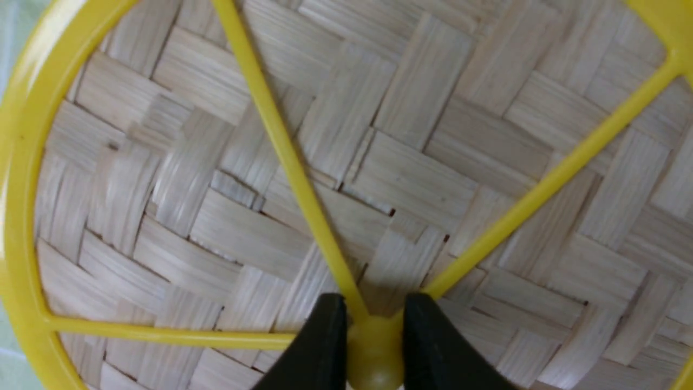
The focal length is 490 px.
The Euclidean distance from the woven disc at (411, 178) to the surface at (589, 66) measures 4.5 cm.
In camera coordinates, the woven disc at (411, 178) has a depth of 11.7 cm.
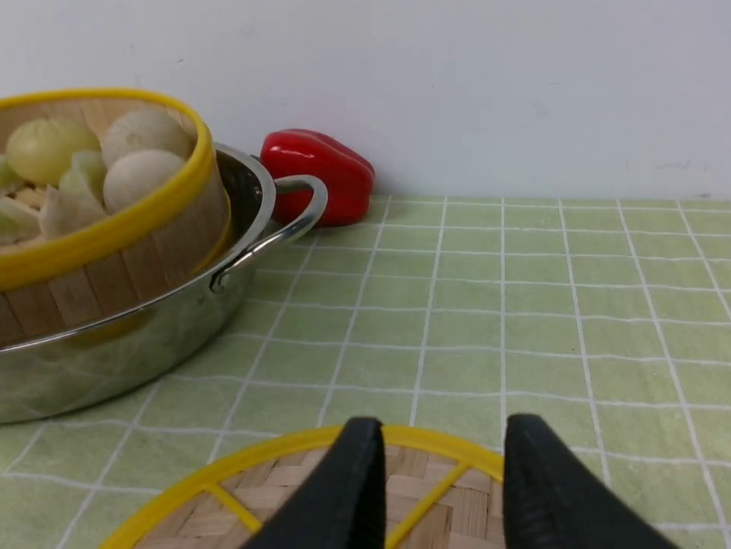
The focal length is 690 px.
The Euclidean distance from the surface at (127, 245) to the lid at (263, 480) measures 13.2 cm.
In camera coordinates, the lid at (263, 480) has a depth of 30.3 cm.
